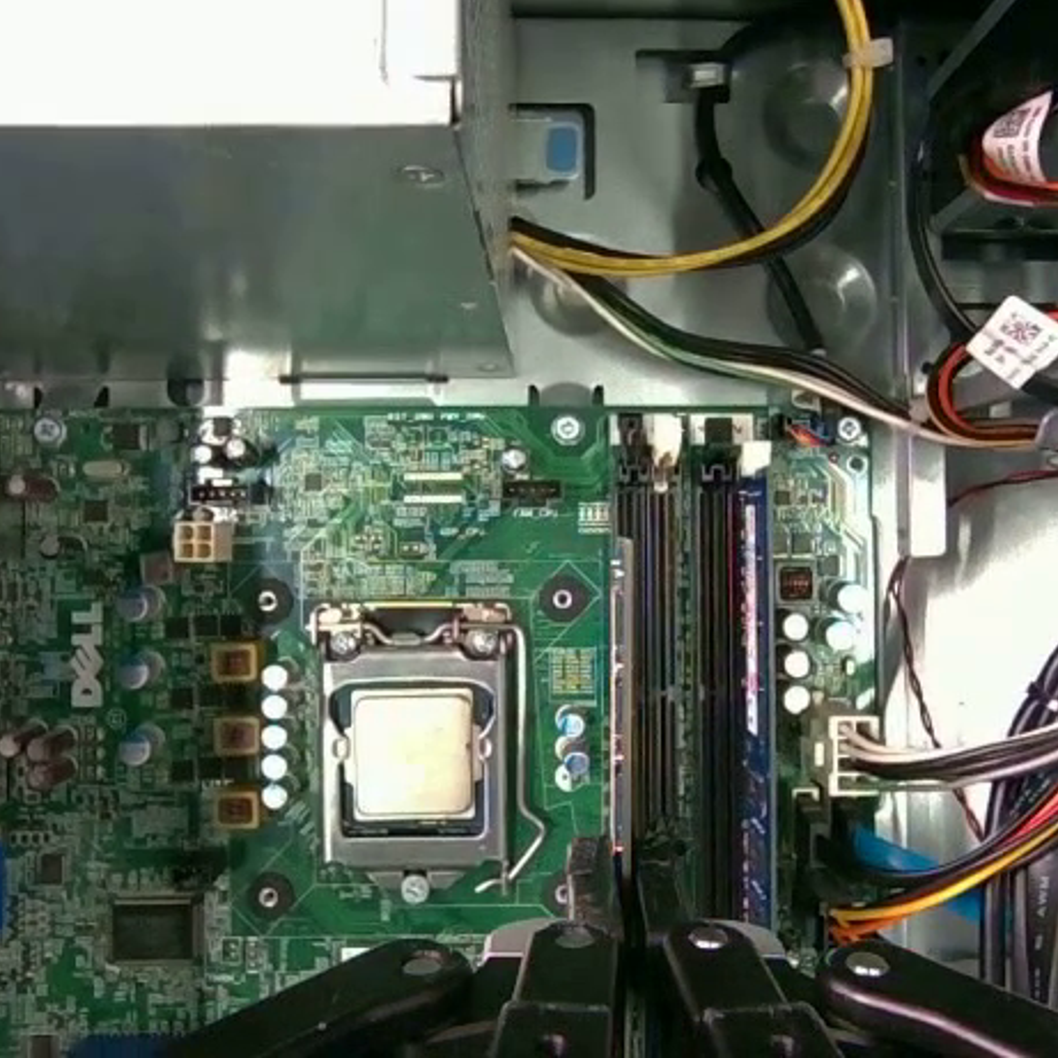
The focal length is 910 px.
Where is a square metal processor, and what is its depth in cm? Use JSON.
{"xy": [411, 769], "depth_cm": 22.6}
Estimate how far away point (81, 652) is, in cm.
23.1
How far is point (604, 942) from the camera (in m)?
0.103
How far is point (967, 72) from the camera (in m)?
0.218
